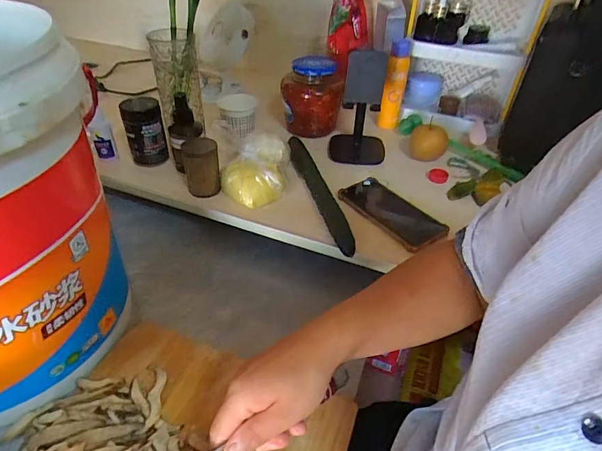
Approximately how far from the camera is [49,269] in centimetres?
36.1

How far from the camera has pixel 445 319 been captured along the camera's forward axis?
0.38 metres

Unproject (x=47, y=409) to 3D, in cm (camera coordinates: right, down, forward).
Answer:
(-27.1, 19.6, 42.0)

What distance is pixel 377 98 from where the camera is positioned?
72.0 centimetres

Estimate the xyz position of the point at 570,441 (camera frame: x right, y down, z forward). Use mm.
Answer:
(131, 105, 193)

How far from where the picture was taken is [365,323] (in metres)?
0.34

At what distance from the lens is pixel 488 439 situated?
208mm

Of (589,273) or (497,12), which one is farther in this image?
(497,12)

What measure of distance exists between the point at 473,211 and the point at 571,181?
0.41m

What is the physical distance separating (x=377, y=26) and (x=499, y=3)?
0.858 ft

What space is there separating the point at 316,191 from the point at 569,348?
0.47 metres

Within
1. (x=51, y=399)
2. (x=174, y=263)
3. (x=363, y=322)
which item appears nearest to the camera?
(x=363, y=322)

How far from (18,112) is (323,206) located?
408 mm

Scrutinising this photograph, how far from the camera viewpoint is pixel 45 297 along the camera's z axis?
1.196ft

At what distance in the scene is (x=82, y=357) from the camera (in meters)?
0.44

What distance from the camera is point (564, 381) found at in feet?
0.66

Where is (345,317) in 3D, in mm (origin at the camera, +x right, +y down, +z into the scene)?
(39, 80, 342)

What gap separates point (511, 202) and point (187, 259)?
477 millimetres

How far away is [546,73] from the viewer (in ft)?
2.14

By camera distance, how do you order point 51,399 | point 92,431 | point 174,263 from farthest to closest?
point 174,263 → point 51,399 → point 92,431

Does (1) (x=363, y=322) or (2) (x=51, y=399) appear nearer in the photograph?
(1) (x=363, y=322)

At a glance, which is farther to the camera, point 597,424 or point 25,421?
point 25,421

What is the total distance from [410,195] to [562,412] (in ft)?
1.61
